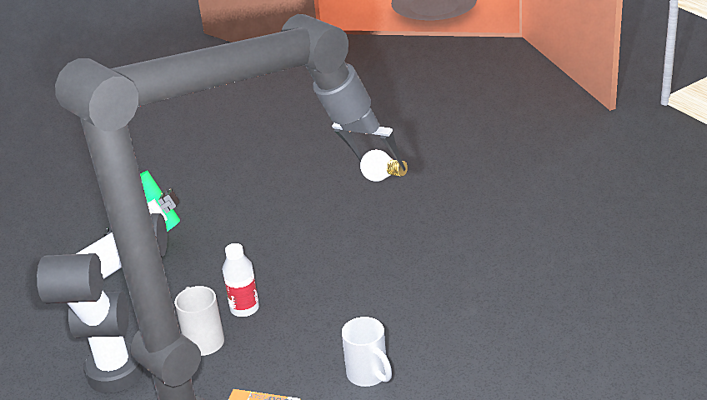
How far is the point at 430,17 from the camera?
276.6 cm

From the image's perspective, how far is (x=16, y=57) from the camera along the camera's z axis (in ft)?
9.266

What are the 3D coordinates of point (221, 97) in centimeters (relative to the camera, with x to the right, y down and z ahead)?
(-30.9, -23.9, 256.4)

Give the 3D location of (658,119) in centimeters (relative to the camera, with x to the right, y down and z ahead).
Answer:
(64.9, -17.1, 233.2)

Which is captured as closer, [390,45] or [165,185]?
[165,185]

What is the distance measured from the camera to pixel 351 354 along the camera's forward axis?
1.723 meters

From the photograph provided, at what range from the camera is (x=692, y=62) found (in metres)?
2.517

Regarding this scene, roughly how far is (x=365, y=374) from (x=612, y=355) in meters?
0.400

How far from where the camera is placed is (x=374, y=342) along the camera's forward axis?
1707 millimetres

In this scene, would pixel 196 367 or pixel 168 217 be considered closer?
pixel 196 367

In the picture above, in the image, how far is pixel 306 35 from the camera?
1.593 m

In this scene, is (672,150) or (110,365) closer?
(110,365)

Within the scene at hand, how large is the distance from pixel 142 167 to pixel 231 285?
568mm

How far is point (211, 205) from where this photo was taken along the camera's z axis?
86.85 inches

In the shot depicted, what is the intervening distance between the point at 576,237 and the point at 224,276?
2.142ft

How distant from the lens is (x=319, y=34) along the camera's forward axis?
158.9 cm

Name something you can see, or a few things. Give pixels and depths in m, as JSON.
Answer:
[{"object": "bottle", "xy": [239, 282], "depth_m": 1.873}, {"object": "mug", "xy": [365, 352], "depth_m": 1.711}]

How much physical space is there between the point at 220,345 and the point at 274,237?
31.1cm
